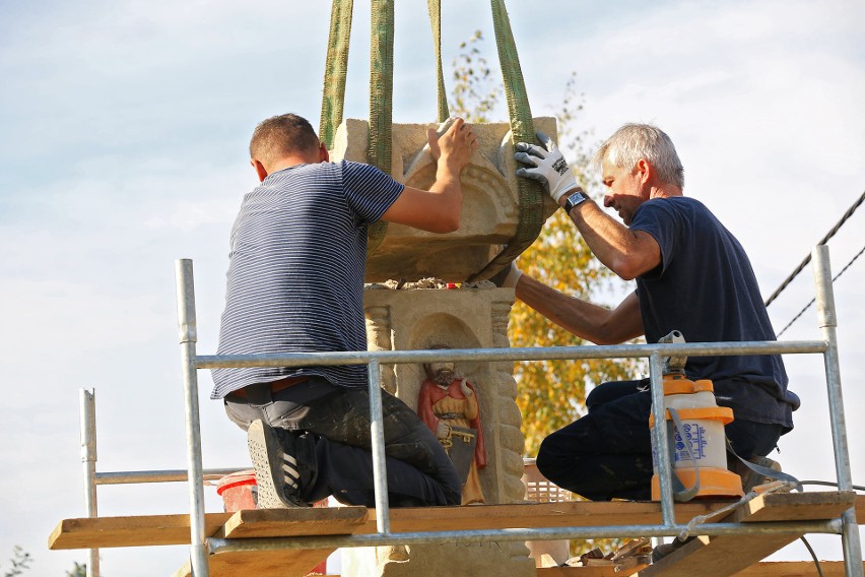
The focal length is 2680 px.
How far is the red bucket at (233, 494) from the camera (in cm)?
1236.7
